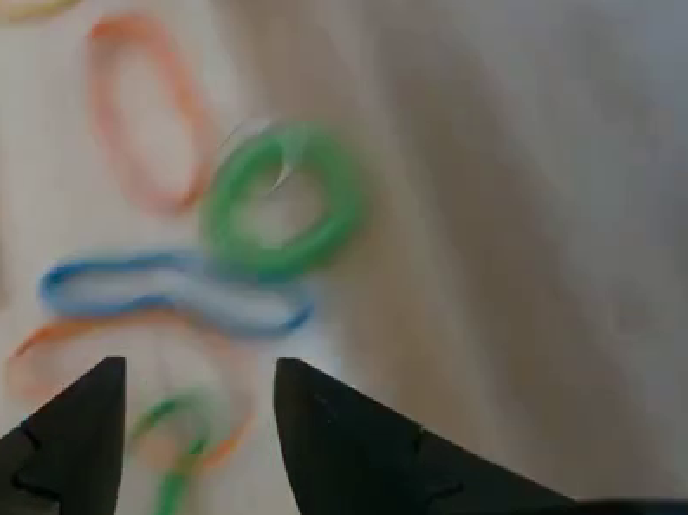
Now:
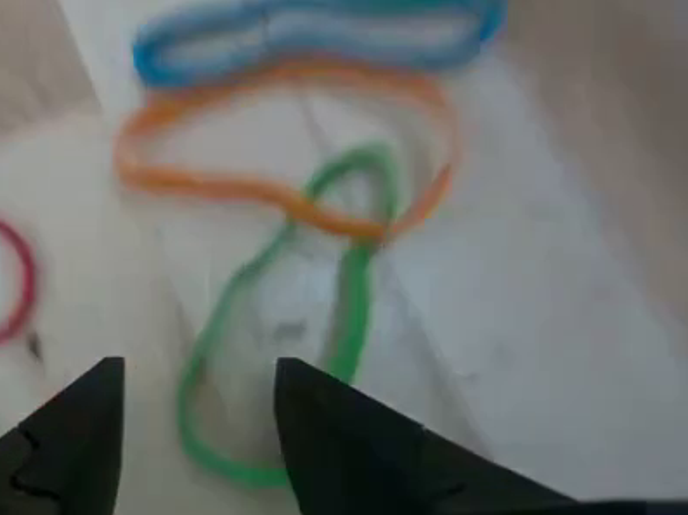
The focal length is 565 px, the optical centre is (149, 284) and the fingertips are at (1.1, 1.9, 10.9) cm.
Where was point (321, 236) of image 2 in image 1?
[148, 457]
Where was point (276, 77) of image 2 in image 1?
[143, 322]
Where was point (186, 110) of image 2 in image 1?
[71, 334]
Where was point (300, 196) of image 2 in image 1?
[140, 421]
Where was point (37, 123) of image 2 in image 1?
out of view
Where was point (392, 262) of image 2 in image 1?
[195, 489]
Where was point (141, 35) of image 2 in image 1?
[53, 266]
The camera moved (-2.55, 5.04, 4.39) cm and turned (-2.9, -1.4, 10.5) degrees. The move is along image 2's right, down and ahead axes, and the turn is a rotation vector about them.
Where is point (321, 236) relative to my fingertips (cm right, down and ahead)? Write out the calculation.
Match in image 1: (148, 457)
Lens distortion: small
Corrected for the turn = (148, 457) rotated by (2.9, 1.4, -10.5) degrees = (190, 423)
Disparity in y = 423 - 236 = 187 px
Pixels from centre = 423 - 284 = 139 px
Depth = (focal length * move down - pixels from centre * move ahead) / disparity = (565 * 5.04 - 139 * 4.39) / 187 = (2847.6 - 610.21) / 187 = 2237.39 / 187 = 12.0 cm
Right of the camera = (x - centre x) * depth / focal length = (321 - 149) * 12.0 / 565 = 3.7 cm
Down from the camera = (y - centre y) * depth / focal length = (236 - 284) * 12.0 / 565 = -1.0 cm
Offset = (right, down, depth) - fingertips = (3.7, -1.0, 12.0) - (1.1, 1.9, 10.9) = (2.6, -2.9, 1.1) cm
Would closing now pinch that exact spot? no
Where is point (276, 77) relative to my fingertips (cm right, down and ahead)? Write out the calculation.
Match in image 1: (143, 322)
Lens distortion: small
Corrected for the turn = (143, 322) rotated by (2.9, 1.4, -10.5) degrees = (161, 293)
Disparity in y = 293 - 77 = 216 px
Pixels from centre = 293 - 284 = 9 px
Depth = (focal length * move down - pixels from centre * move ahead) / disparity = (565 * 5.04 - 9 * 4.39) / 216 = (2847.6 - 39.51) / 216 = 2808.09 / 216 = 13.0 cm
Right of the camera = (x - centre x) * depth / focal length = (276 - 149) * 13.0 / 565 = 2.9 cm
Down from the camera = (y - centre y) * depth / focal length = (77 - 284) * 13.0 / 565 = -4.8 cm
Offset = (right, down, depth) - fingertips = (2.9, -4.8, 13.0) - (1.1, 1.9, 10.9) = (1.8, -6.7, 2.1) cm
Would closing now pinch that exact spot? no
